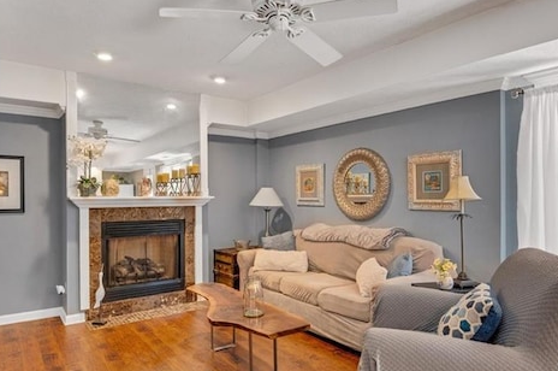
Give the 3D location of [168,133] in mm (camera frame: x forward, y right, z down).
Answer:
(4787, -1347, -636)

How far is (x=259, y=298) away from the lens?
2943 mm

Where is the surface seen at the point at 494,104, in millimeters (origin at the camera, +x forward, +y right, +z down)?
(3296, 1809, -678)

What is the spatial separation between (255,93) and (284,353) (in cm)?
307

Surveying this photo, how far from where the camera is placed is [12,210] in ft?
13.5

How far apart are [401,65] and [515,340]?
239 centimetres

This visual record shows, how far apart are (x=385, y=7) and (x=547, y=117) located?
1.76m

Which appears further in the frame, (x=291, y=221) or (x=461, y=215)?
(x=291, y=221)

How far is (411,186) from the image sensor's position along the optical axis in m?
3.91

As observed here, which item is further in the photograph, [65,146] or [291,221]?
[291,221]

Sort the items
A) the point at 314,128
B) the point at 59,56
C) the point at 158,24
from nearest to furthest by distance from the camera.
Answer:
the point at 158,24
the point at 59,56
the point at 314,128

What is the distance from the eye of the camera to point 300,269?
4.40 metres

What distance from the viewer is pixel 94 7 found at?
2.66m

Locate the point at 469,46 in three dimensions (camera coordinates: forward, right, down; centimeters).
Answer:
(286, 138, -101)

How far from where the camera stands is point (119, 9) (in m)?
2.68

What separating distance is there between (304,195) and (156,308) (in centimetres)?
232

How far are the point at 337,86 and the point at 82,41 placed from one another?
91.9 inches

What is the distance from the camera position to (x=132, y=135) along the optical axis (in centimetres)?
449

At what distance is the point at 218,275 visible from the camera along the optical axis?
17.2 ft

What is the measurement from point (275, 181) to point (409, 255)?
2783mm

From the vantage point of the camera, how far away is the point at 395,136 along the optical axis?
4.11m

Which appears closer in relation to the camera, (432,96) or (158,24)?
(158,24)

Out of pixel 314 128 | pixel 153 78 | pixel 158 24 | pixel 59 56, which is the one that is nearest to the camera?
pixel 158 24
